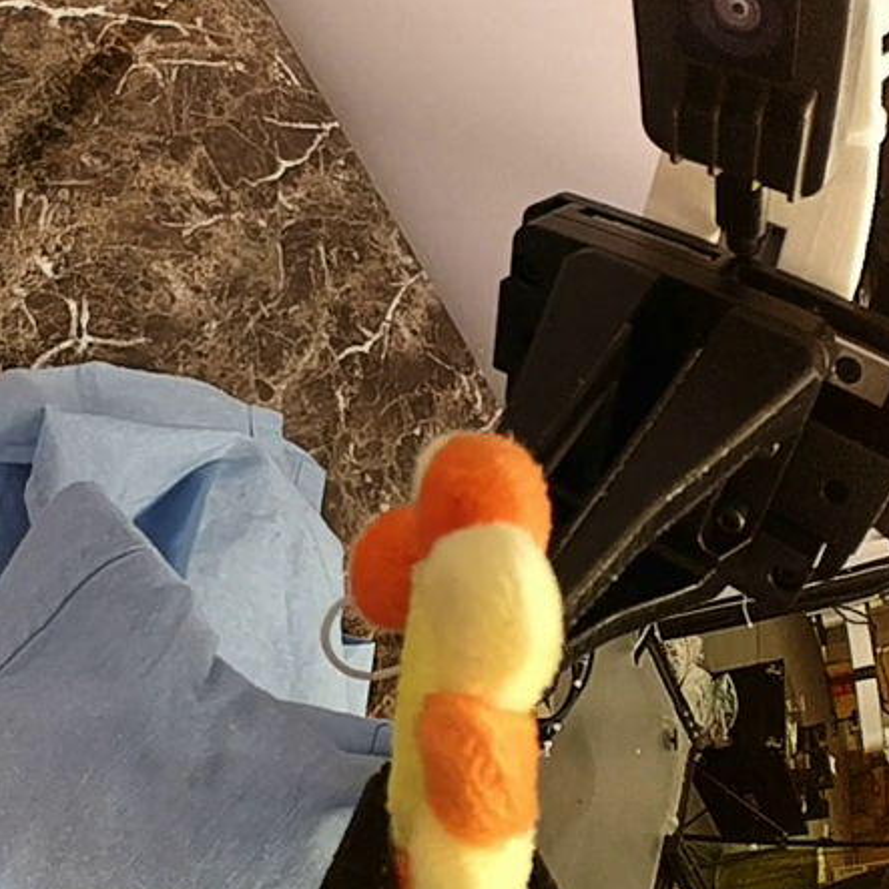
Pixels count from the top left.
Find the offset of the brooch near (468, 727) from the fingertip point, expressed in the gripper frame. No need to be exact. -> Right 0 cm / up 4 cm / back 2 cm
